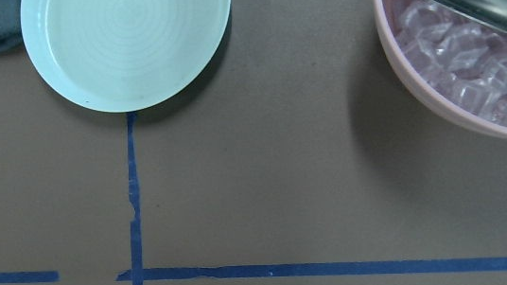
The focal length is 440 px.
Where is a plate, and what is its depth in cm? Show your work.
Location: (119, 37)
Edge pixels: (24, 38), (220, 38)
Size in pixels = 220 - 24 = 196 px
Actual size ≈ 17.7 cm
Distance from the camera = focal length × actual size / size in pixels = 440 × 17.7 / 196 = 39.7 cm
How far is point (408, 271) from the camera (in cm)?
34.0
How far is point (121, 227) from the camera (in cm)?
38.0
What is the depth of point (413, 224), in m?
0.341
